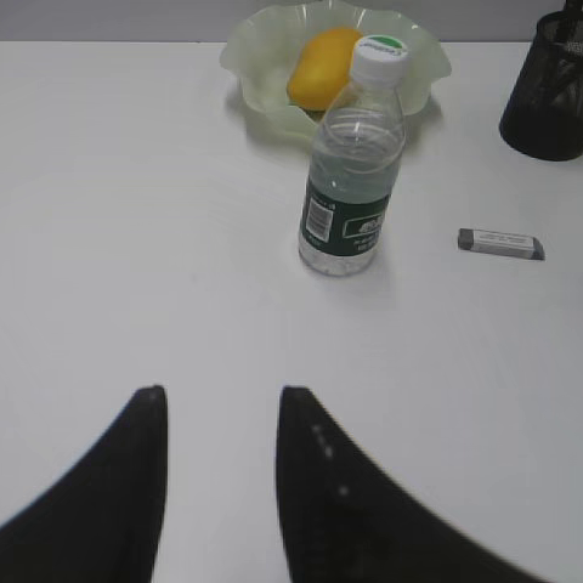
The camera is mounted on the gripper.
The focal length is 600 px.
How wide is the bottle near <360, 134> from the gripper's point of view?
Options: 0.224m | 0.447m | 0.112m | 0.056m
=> 0.056m
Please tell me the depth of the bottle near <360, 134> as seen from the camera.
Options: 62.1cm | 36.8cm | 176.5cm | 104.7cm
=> 36.8cm
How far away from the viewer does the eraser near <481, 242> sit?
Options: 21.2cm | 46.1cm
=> 46.1cm
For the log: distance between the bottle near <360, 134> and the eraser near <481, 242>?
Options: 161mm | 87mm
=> 161mm
